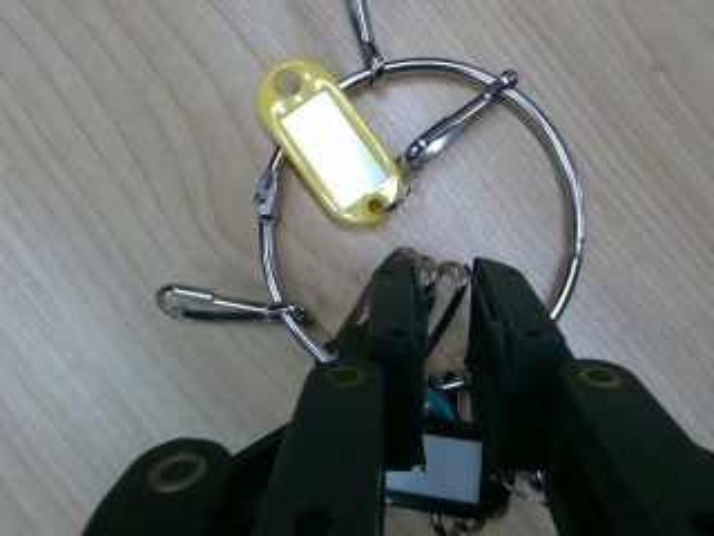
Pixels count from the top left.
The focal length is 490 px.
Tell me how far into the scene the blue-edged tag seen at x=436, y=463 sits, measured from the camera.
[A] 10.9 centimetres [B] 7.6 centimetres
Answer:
A
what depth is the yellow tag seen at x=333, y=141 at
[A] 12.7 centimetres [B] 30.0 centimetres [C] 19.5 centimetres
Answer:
A
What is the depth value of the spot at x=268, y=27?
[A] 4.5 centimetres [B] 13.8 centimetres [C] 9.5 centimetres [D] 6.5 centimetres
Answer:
B
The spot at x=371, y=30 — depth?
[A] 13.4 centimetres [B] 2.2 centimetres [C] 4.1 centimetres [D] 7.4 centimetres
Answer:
A
